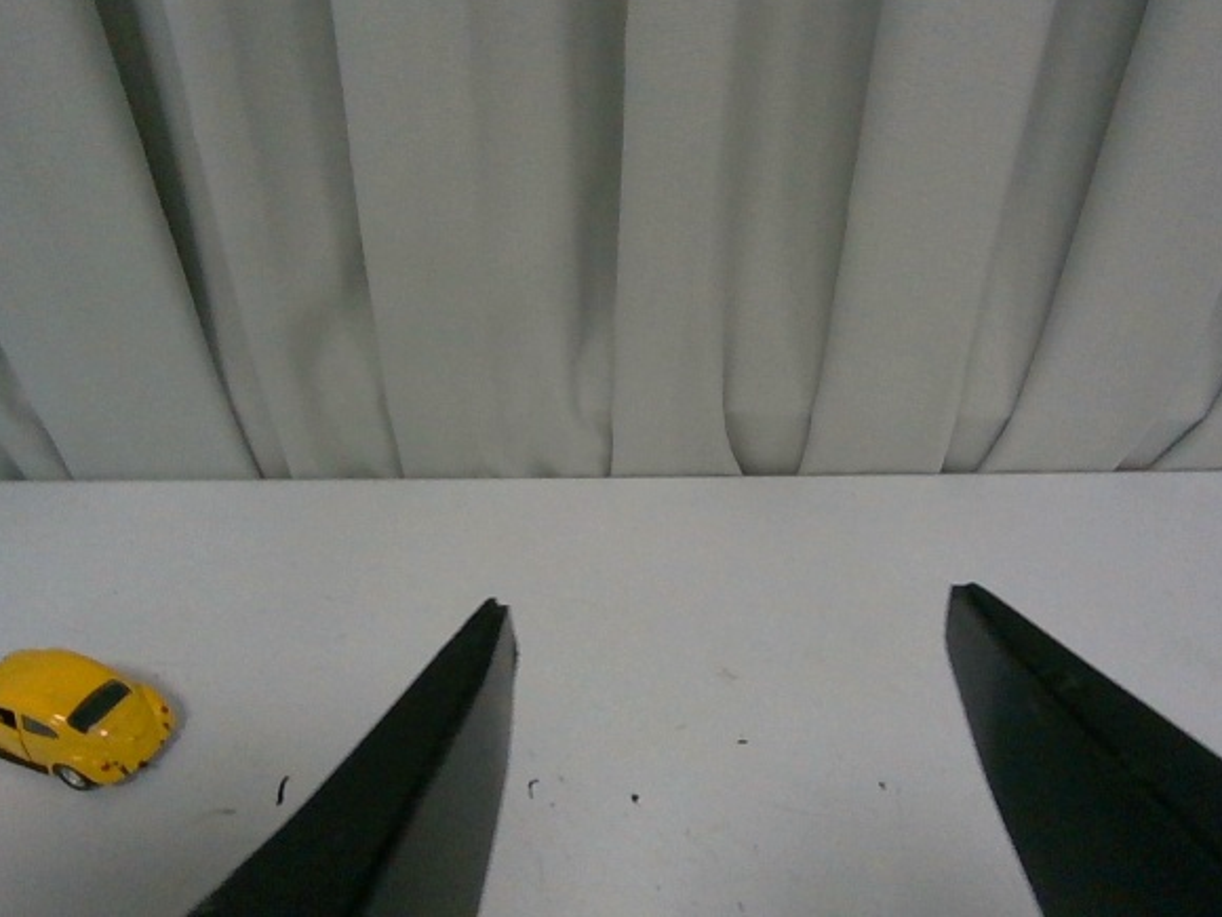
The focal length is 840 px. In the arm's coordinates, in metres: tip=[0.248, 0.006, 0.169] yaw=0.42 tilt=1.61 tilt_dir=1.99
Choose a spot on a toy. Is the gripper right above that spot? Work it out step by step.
Toy: pixel (60, 713)
Going straight down, the gripper lands: below the image
Gap right in the image ≈ -0.254 m
Gap up in the image ≈ 0.177 m
Image right, in the arm's axes = (cos(yaw), sin(yaw)) = (cos(0.42), sin(0.42)) = (0.913, 0.408)
Image up, in the arm's axes = (-sin(yaw), cos(yaw)) = (-0.408, 0.913)
Move = gap right · image right + gap up · image up = -0.254 · (0.913, 0.408) + 0.177 · (-0.408, 0.913) = (-0.304, 0.058) m
Goal = tip + move = (0.248, 0.006) + (-0.304, 0.058) = (-0.056, 0.064) m
Length of the move = √((-0.304)² + 0.058²) = 0.309 m
Lined up (within 0.02 m)? 0.309 ≥ 0.02, so no
